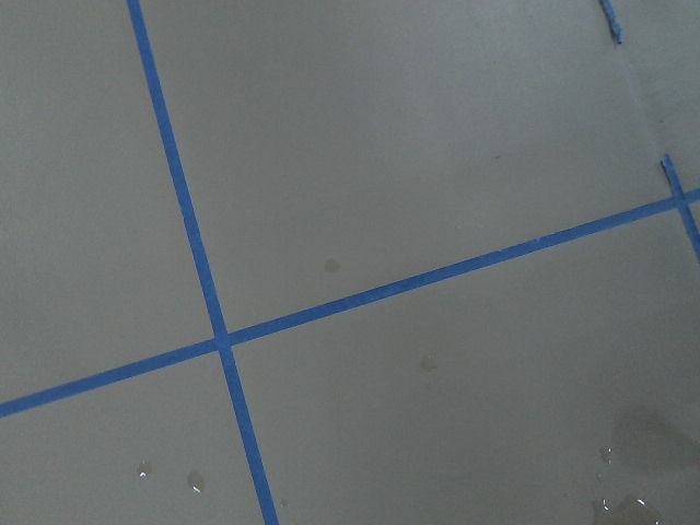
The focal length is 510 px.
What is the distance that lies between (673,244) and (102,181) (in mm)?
479

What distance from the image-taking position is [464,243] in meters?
0.422

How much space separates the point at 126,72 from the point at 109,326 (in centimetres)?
21.1

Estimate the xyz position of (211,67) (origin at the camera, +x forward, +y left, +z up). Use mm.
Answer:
(430, 118, 168)

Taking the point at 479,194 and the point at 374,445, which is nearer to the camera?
the point at 374,445

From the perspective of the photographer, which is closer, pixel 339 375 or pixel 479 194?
pixel 339 375

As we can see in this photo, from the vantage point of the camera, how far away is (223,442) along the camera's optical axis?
38.9cm

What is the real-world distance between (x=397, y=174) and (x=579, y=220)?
0.159 meters

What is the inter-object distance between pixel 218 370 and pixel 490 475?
8.98 inches

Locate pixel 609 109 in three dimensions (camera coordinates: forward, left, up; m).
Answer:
(0.446, -0.228, 0.137)

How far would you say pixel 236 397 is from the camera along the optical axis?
39.4 cm

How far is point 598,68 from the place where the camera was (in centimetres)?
45.1

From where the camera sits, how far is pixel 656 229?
0.434 meters

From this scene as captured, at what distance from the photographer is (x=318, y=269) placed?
0.412m

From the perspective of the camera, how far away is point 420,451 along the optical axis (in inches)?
15.65

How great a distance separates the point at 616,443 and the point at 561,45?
0.343 meters

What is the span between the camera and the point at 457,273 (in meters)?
0.418

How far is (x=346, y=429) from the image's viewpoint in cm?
39.6

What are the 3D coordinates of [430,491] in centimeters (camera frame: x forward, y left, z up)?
(39.4, -6.2, -17.5)

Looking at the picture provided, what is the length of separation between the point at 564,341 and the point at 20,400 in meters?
0.429
